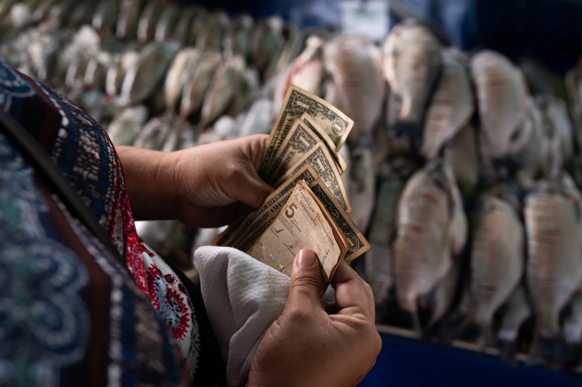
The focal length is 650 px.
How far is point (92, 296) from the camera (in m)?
0.345
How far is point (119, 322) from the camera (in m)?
0.347
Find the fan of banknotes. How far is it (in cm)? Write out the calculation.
Position in the image: (301, 191)
Edge pixels: (289, 275), (313, 95)
Span in the image = √((313 - 289)² + (275 - 95)²) = 182 px
Actual span ≈ 14.9 cm
Depth = focal length × actual span / span in the image = 650 × 14.9 / 182 = 53.2 cm
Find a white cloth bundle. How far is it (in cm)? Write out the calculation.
Position in the image: (239, 304)
Edge pixels: (233, 249), (244, 384)
Span in the image = √((244 - 233)² + (384 - 249)²) = 135 px
Actual span ≈ 9.8 cm
Depth = focal length × actual span / span in the image = 650 × 9.8 / 135 = 47.2 cm
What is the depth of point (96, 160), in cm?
41.6
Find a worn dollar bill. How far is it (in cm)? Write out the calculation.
Position in the image: (267, 207)
Edge pixels: (217, 245), (312, 168)
Span in the image = √((312 - 217)² + (245 - 168)²) = 122 px
Actual span ≈ 10.5 cm
Depth = focal length × actual span / span in the image = 650 × 10.5 / 122 = 55.9 cm
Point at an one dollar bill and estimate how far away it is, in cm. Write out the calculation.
Position in the image: (295, 111)
Edge pixels: (269, 136), (339, 110)
Span in the image = √((339 - 269)² + (136 - 110)²) = 75 px
Actual span ≈ 6.4 cm
Depth = focal length × actual span / span in the image = 650 × 6.4 / 75 = 55.5 cm
